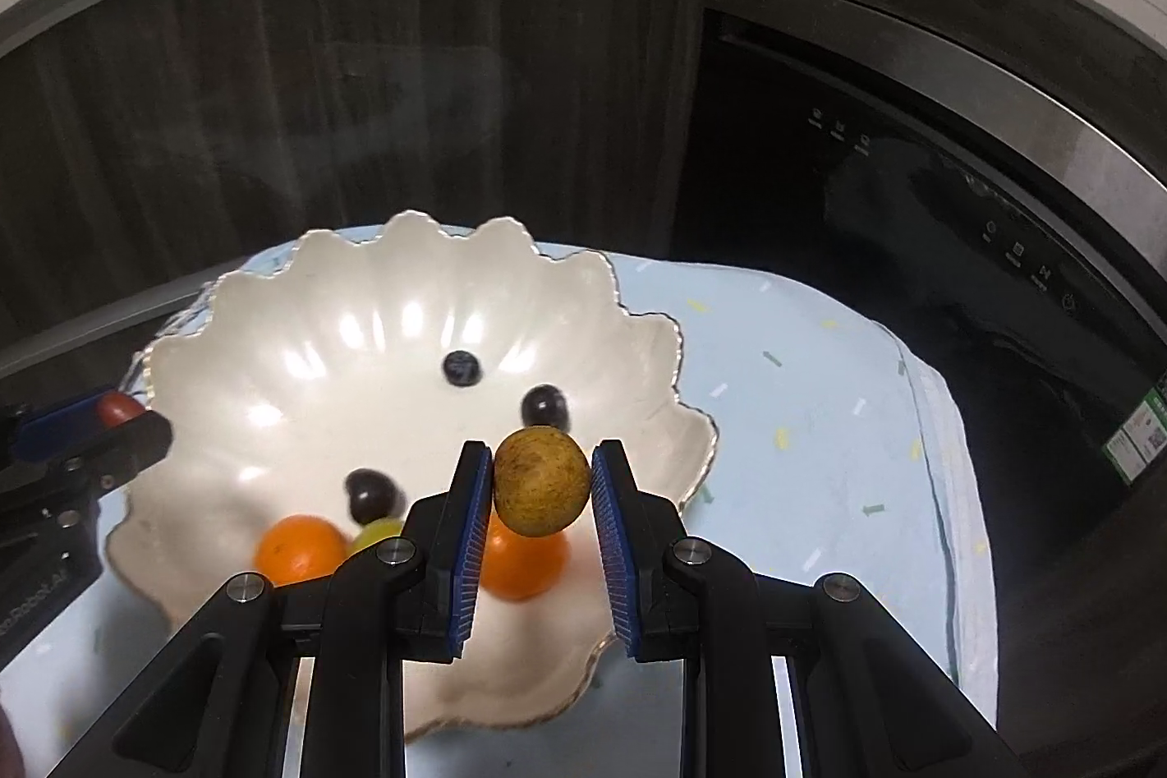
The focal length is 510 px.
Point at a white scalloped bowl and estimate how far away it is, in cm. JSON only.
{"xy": [311, 374], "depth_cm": 28.5}
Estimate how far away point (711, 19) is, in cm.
45.0
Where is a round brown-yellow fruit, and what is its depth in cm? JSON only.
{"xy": [539, 466], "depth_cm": 11.3}
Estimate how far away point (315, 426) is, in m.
0.264
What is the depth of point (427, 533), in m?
0.086
